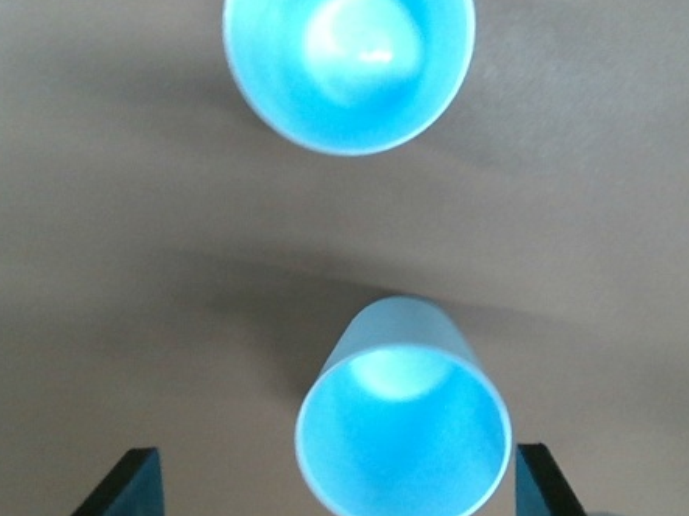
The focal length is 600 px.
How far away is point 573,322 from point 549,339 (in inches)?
0.55

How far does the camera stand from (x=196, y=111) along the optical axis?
276 millimetres

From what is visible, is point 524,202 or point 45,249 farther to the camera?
point 45,249

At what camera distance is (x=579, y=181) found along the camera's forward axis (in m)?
0.27

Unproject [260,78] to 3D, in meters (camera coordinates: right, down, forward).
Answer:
(-0.030, -0.064, 0.214)

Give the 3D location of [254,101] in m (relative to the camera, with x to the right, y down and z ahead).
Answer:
(-0.030, -0.052, 0.199)

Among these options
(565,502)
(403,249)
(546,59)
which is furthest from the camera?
(403,249)

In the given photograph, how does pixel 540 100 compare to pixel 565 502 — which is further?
pixel 540 100

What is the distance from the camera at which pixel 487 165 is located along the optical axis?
270 mm

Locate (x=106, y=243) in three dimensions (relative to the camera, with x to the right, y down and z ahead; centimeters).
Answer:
(-11.4, -0.7, 29.6)

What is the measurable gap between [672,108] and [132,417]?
301 millimetres

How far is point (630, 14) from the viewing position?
24.8 centimetres

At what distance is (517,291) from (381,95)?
11.2 cm

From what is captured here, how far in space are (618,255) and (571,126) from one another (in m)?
0.07

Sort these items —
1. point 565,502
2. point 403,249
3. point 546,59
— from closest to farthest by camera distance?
point 565,502
point 546,59
point 403,249

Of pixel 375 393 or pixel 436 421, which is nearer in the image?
pixel 436 421

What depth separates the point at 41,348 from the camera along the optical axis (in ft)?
1.03

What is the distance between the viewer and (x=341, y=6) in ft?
0.84

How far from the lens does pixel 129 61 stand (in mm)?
273

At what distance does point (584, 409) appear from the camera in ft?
0.97

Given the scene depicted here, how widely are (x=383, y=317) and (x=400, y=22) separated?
0.422 feet

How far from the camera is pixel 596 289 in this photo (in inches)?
11.06

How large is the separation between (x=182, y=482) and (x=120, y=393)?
0.190ft
